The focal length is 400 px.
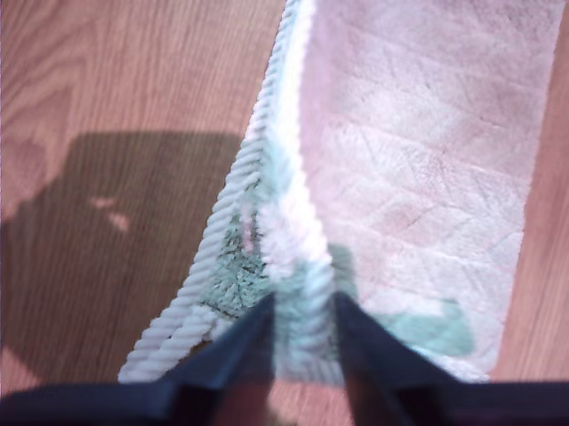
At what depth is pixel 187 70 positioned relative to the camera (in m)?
0.194

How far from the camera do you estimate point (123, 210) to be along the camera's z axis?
187 mm

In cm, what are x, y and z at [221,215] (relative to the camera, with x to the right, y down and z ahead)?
(-3.1, -0.1, 18.0)

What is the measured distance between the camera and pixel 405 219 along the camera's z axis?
0.577ft

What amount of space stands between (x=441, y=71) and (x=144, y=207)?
0.491ft

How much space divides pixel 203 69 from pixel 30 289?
5.07 inches

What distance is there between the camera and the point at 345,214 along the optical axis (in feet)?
0.572

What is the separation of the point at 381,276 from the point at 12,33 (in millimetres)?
210

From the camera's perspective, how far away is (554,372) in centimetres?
18.6

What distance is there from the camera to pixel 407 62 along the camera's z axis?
0.182 meters

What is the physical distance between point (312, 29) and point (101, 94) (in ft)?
0.338

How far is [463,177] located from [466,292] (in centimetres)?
5.1

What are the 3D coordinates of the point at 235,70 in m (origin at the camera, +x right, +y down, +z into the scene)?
(-0.027, -0.071, 0.195)

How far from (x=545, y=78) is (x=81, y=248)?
0.771 ft

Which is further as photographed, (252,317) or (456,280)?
(456,280)

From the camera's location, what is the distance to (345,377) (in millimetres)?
116

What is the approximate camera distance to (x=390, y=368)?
84 millimetres

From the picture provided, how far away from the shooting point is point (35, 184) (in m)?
0.187

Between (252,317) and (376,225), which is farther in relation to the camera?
(376,225)

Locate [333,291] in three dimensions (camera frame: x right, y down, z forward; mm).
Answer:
(13, 23, 124)

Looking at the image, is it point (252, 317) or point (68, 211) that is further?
point (68, 211)
